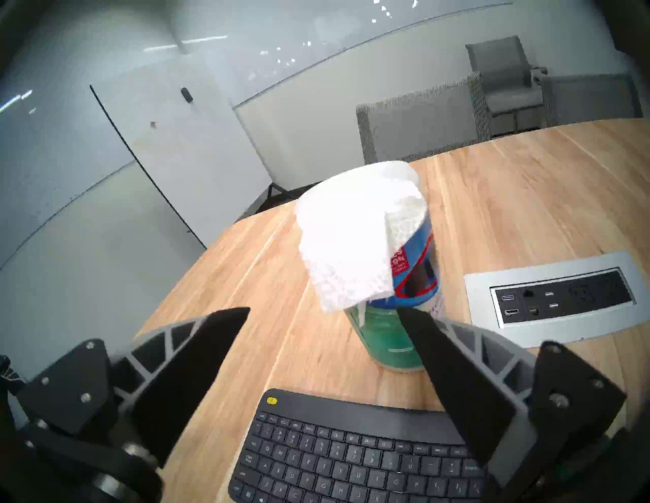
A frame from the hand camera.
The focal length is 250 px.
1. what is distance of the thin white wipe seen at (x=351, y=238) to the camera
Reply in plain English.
It's roughly 149 millimetres from the lens.
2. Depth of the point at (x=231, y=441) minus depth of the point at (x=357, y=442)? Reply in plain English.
About 66 millimetres further away.
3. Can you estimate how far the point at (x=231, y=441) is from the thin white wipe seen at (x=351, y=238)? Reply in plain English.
roughly 322 millimetres
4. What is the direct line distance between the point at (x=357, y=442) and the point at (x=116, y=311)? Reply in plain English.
Best guess: 1896 millimetres.
